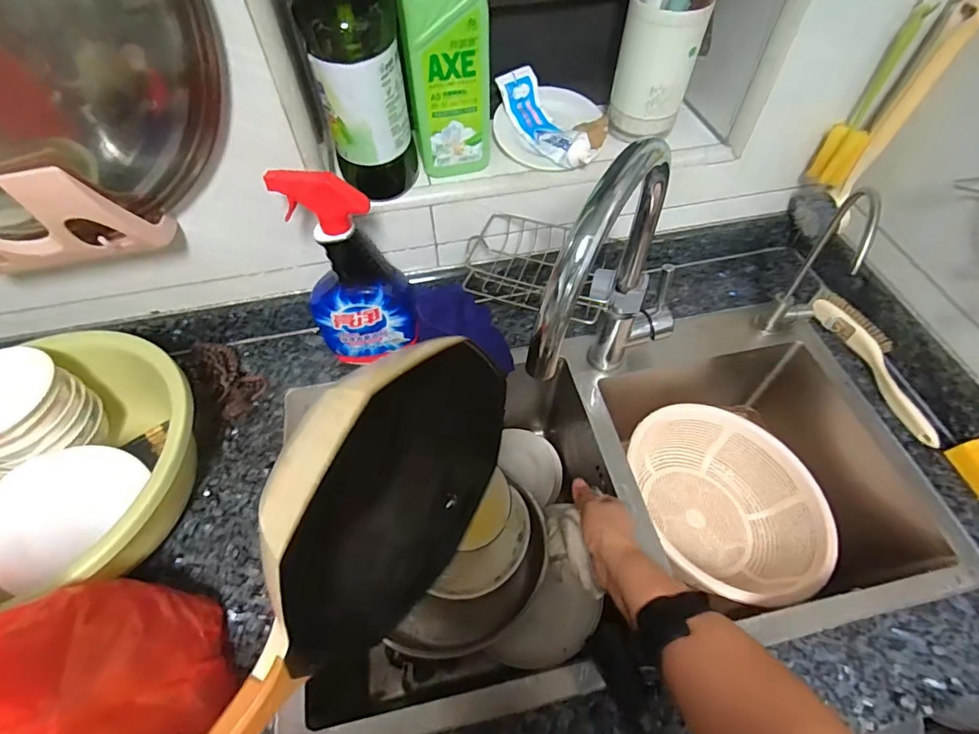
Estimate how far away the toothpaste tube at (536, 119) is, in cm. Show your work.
Edges: (500, 75), (579, 167)
Physical span across the view ≈ 15.6 cm
Apparent span = sqrt((579 - 500)^2 + (167 - 75)^2) = 121 px
Focal length ≈ 480 px
Depth = focal length * physical span / apparent span = 480 * 15.6 / 121 = 61.9 cm
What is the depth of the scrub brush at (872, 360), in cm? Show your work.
Edges: (819, 298), (942, 446)
Physical span across the view ≈ 25.6 cm
Apparent span = sqrt((942 - 819)^2 + (446 - 298)^2) = 192 px
Depth = focal length * physical span / apparent span = 480 * 25.6 / 192 = 64.0 cm
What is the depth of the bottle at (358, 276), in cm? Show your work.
Edges: (303, 170), (372, 361)
Physical span across the view ≈ 24.3 cm
Apparent span = sqrt((372 - 303)^2 + (361 - 170)^2) = 203 px
Depth = focal length * physical span / apparent span = 480 * 24.3 / 203 = 57.5 cm
